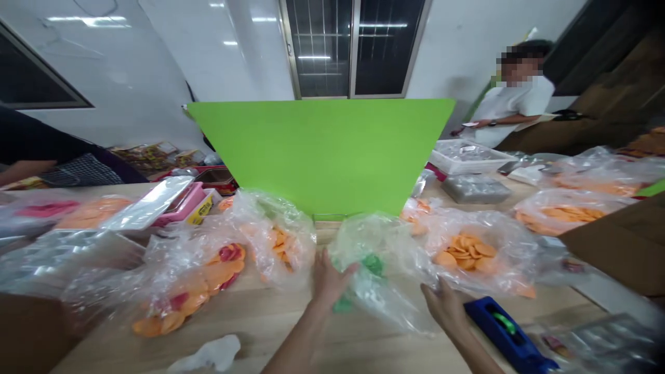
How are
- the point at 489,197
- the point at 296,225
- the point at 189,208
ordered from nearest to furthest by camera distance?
the point at 296,225
the point at 189,208
the point at 489,197

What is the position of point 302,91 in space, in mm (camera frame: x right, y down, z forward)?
(-333, -1232, 1602)

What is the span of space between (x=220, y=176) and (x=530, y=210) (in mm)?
1643

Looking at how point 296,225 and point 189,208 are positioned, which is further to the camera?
point 189,208

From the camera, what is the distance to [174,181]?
81.6cm

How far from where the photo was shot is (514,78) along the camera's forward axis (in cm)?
108.6

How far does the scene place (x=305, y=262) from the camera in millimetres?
468

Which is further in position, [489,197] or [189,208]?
[489,197]

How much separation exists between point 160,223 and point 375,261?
2.903 feet

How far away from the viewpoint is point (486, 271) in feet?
1.565

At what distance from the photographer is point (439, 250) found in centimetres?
50.3

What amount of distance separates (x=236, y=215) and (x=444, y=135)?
218.1cm

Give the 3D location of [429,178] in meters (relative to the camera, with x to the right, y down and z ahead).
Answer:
(0.525, -0.051, 0.915)

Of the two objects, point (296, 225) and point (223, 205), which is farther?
point (223, 205)

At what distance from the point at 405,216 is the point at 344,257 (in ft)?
1.264

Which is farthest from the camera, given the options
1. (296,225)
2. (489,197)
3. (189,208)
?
(489,197)

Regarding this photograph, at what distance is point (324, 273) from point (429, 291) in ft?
0.726

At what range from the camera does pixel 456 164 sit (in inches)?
34.22

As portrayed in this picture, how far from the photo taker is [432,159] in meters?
1.046

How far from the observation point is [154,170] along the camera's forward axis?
2.081 m

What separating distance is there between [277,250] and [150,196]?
2.241 feet

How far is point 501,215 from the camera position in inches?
23.33

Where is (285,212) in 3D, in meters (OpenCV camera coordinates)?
(-0.178, 0.125, 0.574)
